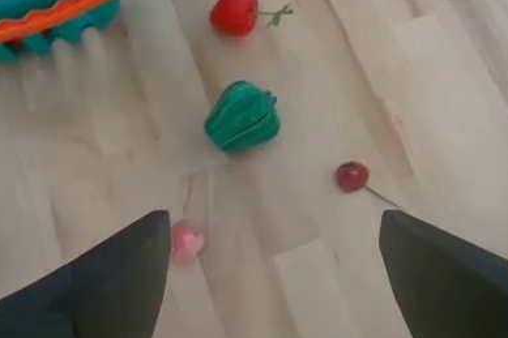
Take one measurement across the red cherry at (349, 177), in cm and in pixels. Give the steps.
True span ≈ 2.5 cm
Edges: (336, 177), (368, 177)
Span in pixels = 368 - 336 = 32 px
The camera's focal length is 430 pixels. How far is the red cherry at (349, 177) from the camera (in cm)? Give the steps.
Distance = focal length * true span / span in pixels = 430 * 2.5 / 32 = 33.6 cm
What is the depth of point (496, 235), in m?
0.34
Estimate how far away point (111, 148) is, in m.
0.33
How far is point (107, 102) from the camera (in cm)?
34.2
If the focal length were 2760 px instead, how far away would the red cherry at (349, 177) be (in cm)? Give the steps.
Distance = focal length * true span / span in pixels = 2760 * 2.5 / 32 = 215.6 cm
